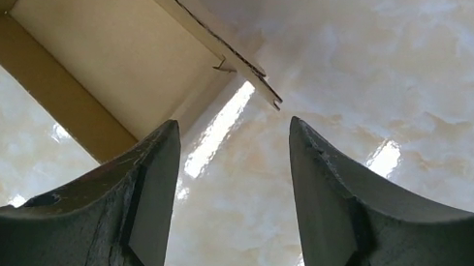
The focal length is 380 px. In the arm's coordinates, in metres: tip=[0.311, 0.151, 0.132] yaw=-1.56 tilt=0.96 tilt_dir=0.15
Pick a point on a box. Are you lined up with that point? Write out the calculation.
Box: pixel (107, 41)
Spot straight below the gripper: (268, 119)
Gap right in the image ≈ -0.124 m
Gap up in the image ≈ 0.058 m
Image right, in the arm's axes = (cos(yaw), sin(yaw)) = (cos(-1.56), sin(-1.56)) = (0.011, -1.000)
Image up, in the arm's axes = (-sin(yaw), cos(yaw)) = (1.000, 0.011)
Move = gap right × image right + gap up × image up = -0.124 × (0.011, -1.000) + 0.058 × (1.000, 0.011) = (0.057, 0.125) m
Goal = tip + move = (0.311, 0.151) + (0.057, 0.125) = (0.368, 0.276) m
Length of the move = √(0.057² + 0.125²) = 0.137 m
Lined up (within 0.02 m)? 0.137 ≥ 0.02, so no
